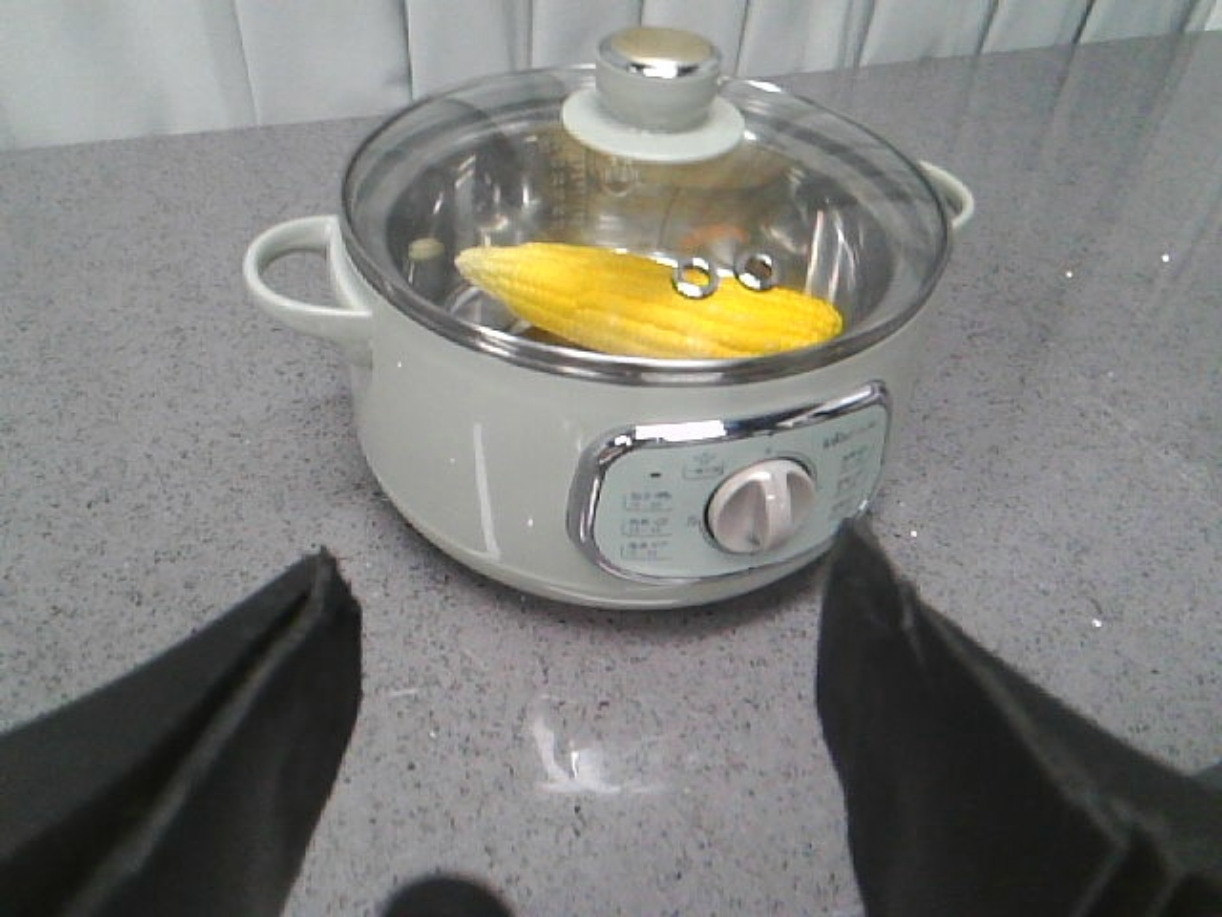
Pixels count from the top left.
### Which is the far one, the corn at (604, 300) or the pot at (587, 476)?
The corn.

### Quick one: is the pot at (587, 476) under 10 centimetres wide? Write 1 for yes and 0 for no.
0

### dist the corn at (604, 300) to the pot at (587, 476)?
About 121 millimetres.

